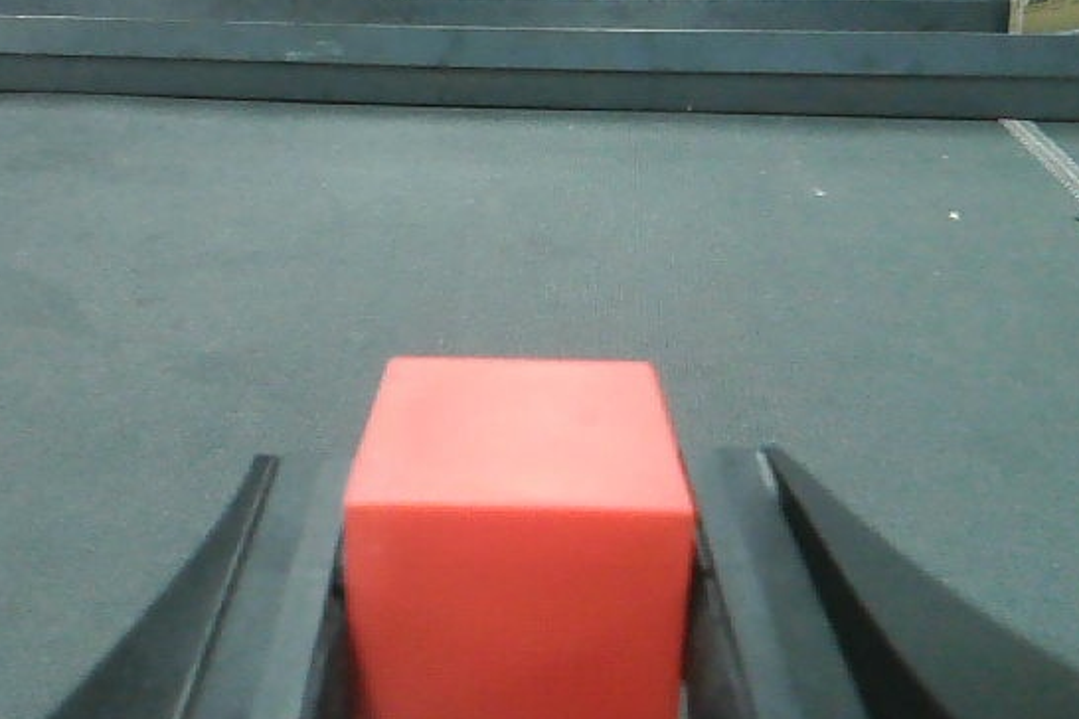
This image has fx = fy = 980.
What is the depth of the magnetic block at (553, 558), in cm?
9.2
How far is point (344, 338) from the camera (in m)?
0.575
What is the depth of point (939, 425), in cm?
49.4
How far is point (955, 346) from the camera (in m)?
0.556
